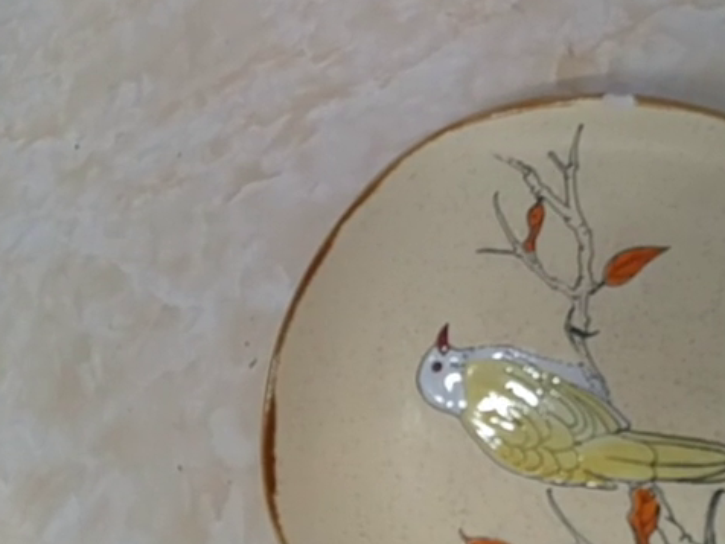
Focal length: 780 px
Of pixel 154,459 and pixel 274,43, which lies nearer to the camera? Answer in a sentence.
In this photo, of pixel 154,459 and pixel 274,43, the one closer to the camera is pixel 154,459.
